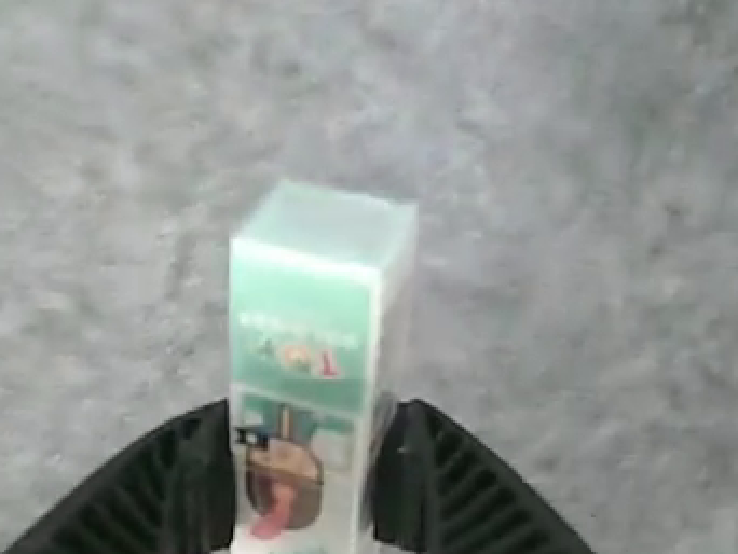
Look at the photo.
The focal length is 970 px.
The camera sees the small box at pixel (318, 300) at a depth of 110 millimeters.
Seen from the camera, pixel (590, 179) lies at a depth of 240 millimeters.
Between pixel (723, 414) and the eraser box at pixel (318, 343), the nearer to the camera turns out to be the eraser box at pixel (318, 343).
Looking through the camera, pixel (551, 121) is about 235 millimeters away.
From the viewpoint of this photo, pixel (609, 391) is 257 millimeters away.
